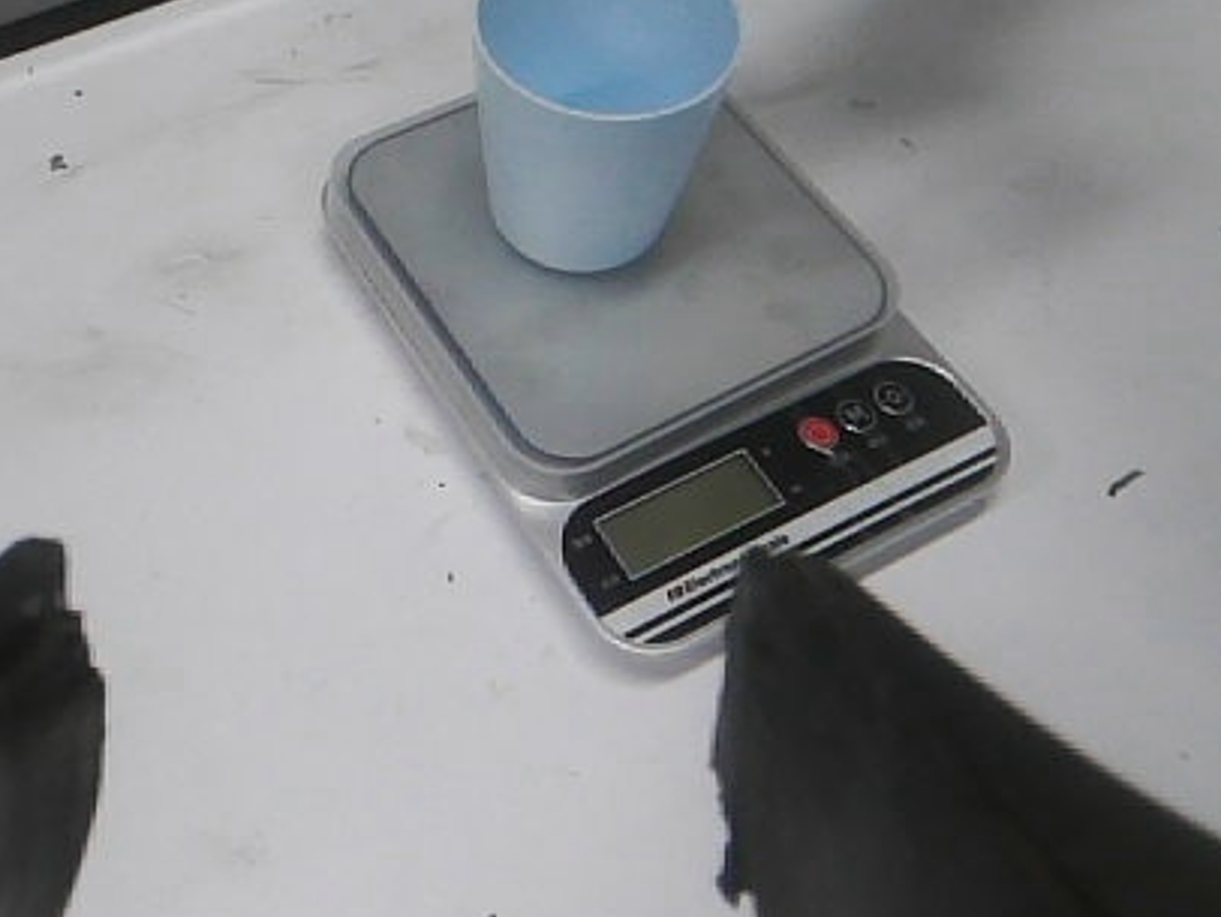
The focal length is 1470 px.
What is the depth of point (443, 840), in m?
0.390
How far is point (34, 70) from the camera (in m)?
0.563
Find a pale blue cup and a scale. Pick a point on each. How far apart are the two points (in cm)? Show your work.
Pale blue cup: at (608, 31), depth ~ 43.9 cm
Scale: at (708, 401), depth ~ 43.5 cm
Difference in the image plane ~ 11.4 cm
Depth difference = 43.9 - 43.5 = 0.4 cm
Distance = sqrt(difference in the image plane**2 + depth difference**2) = sqrt(11.4**2 + 0.4**2) = 11.4 cm
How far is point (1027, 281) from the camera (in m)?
0.511
